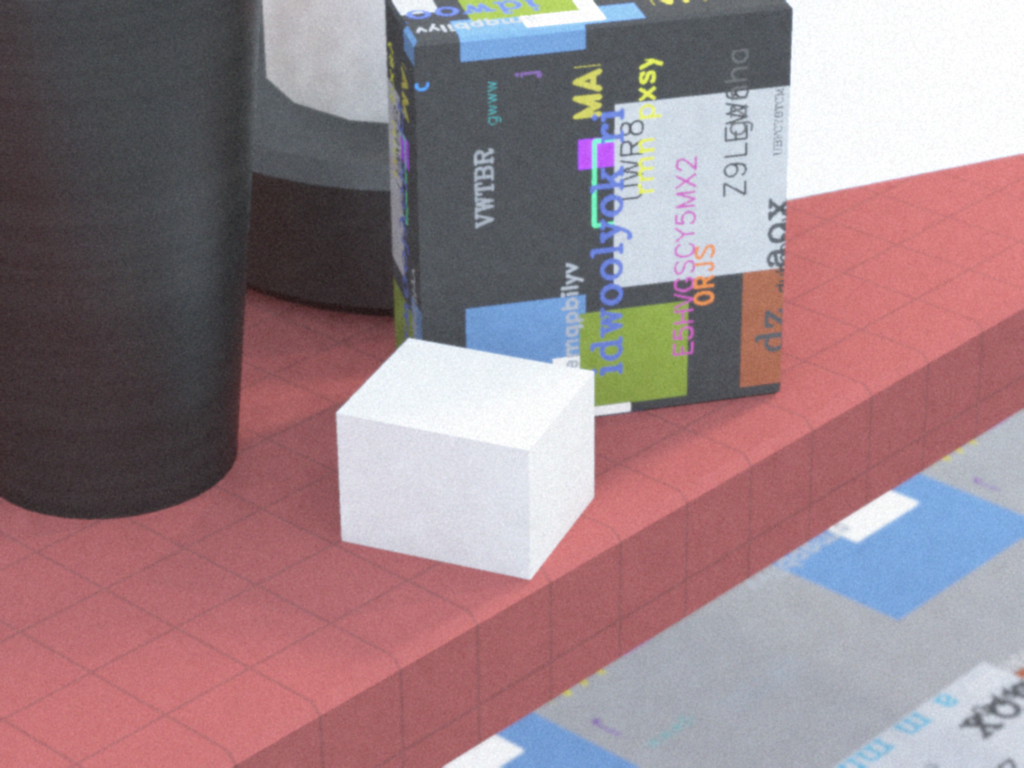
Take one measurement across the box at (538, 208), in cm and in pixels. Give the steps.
Real size ≈ 7.7 cm
Edge pixels: (391, 208), (786, 208)
Size in the image = 786 - 391 = 395 px
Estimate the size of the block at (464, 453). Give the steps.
Real size ≈ 4.1 cm
Edge pixels: (445, 561), (483, 352)
Size in the image = √((483 - 445)² + (561 - 352)²) = 212 px
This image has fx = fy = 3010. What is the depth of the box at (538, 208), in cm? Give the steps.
Distance from the camera = focal length · real size / size in the image = 3010 · 7.7 / 395 = 58.7 cm
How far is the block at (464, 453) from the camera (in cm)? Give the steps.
Distance from the camera = focal length · real size / size in the image = 3010 · 4.1 / 212 = 58.2 cm
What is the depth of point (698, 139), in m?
0.574
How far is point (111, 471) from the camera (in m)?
0.559
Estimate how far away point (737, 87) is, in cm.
57.1
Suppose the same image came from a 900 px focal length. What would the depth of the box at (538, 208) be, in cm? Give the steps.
Distance from the camera = focal length · real size / size in the image = 900 · 7.7 / 395 = 17.5 cm
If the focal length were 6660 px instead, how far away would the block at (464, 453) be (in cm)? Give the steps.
Distance from the camera = focal length · real size / size in the image = 6660 · 4.1 / 212 = 128.8 cm
